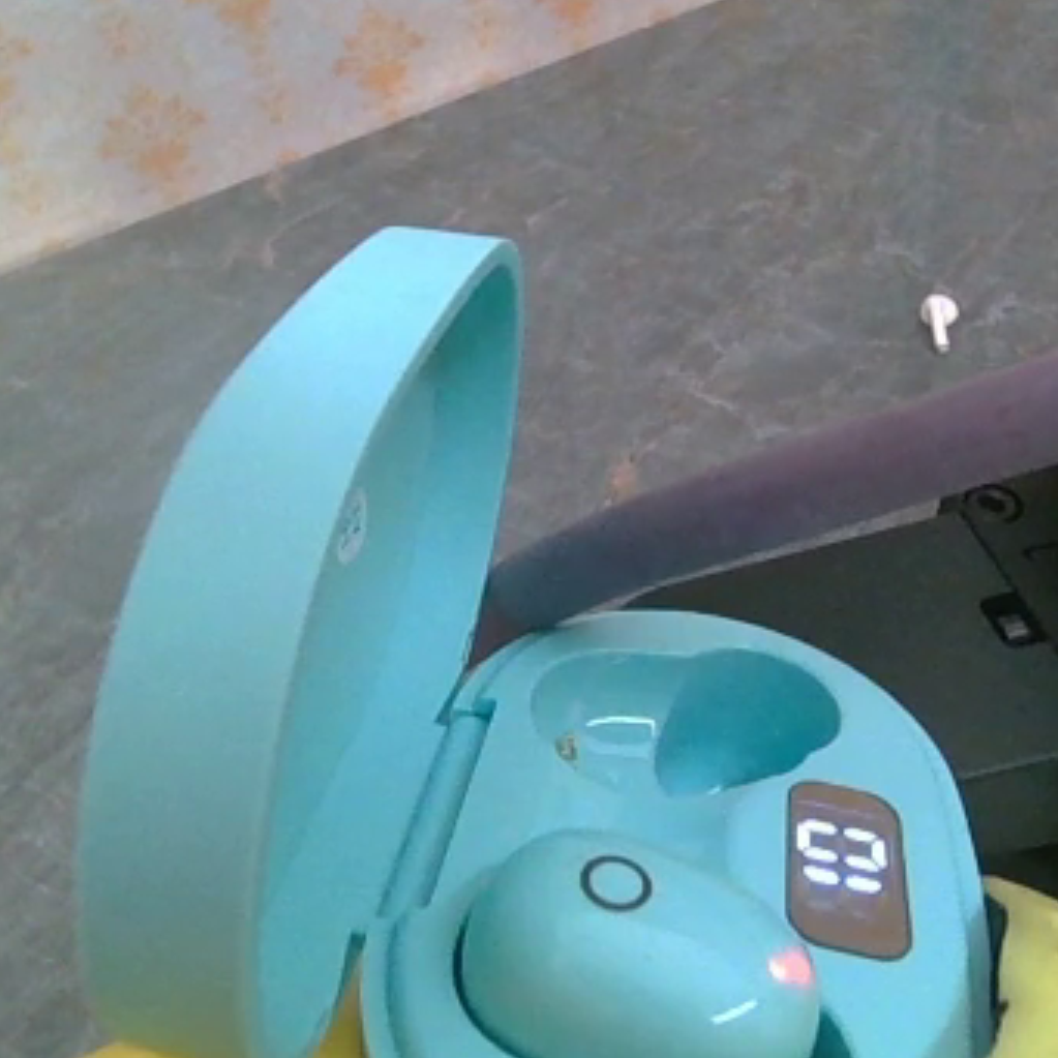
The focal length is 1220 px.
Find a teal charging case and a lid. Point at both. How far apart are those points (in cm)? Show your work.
Teal charging case: pixel (305, 795), depth ≈ 7.7 cm
Lid: pixel (305, 587), depth ≈ 5.5 cm
Difference in the image plane ≈ 1.5 cm
Depth difference = 7.7 - 5.5 = 2.2 cm
Distance = sqrt(difference in the image plane^2 + depth difference^2) = sqrt(1.5^2 + 2.2^2) = 2.7 cm
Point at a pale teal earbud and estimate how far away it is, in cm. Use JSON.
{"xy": [622, 966], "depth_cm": 6.5}
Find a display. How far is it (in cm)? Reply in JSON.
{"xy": [848, 888], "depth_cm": 8.1}
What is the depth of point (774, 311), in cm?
57.8
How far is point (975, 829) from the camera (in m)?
0.131
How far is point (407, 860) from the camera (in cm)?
7.9
